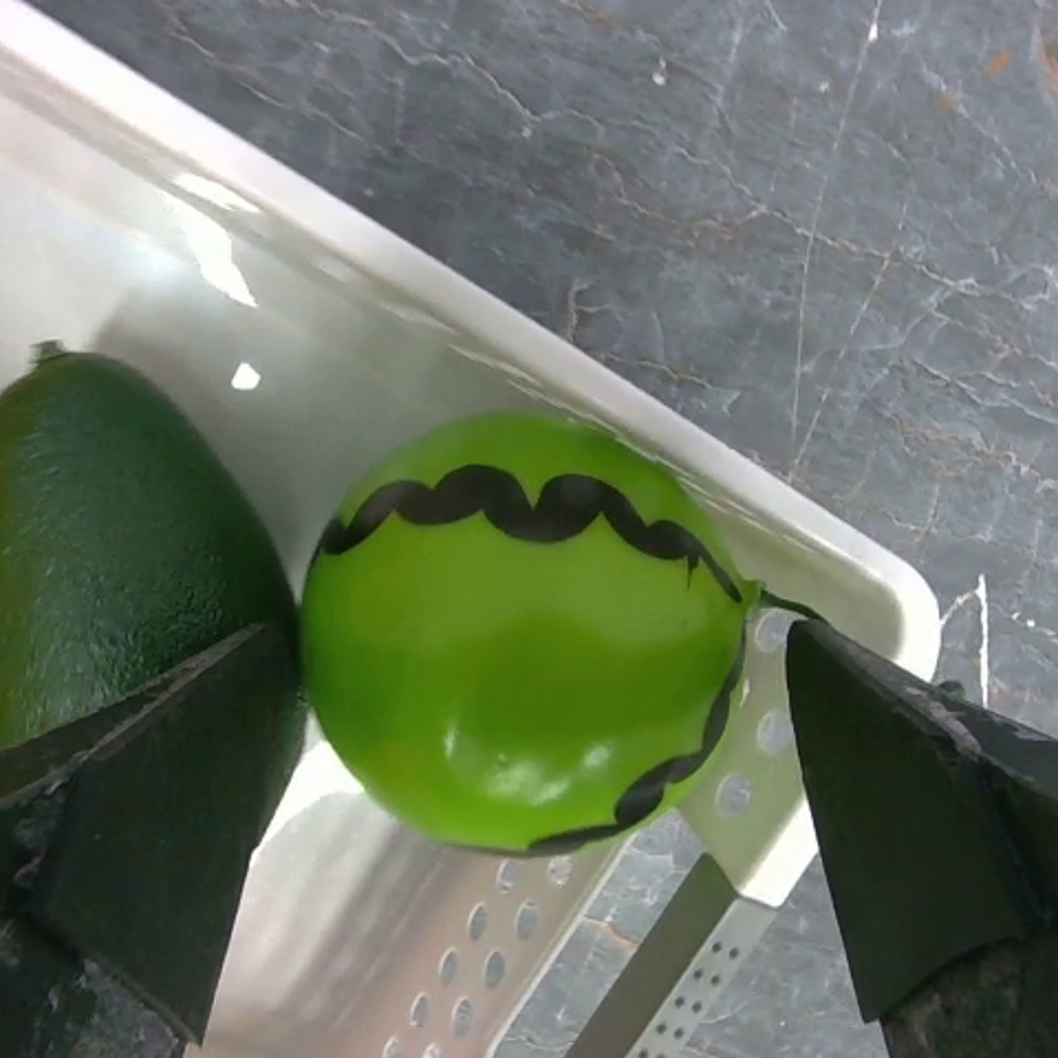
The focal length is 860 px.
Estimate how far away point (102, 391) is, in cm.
14.1
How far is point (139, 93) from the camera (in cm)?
9.4
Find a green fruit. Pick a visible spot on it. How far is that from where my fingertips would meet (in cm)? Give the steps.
Where the fingertips would meet: at (531, 639), depth ≈ 14.9 cm
Green fruit: at (527, 605), depth ≈ 12.8 cm
Ahead = object depth - fingertip depth = 12.8 - 14.9 = -2.1 cm
Right of the fingertips ≈ 0.0 cm
Down from the fingertips ≈ -0.8 cm
Distance = √(ahead² + right² + down²) = √((-2.1)² + 0.0² + (-0.8)²) = 2.2 cm
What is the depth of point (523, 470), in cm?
13.5
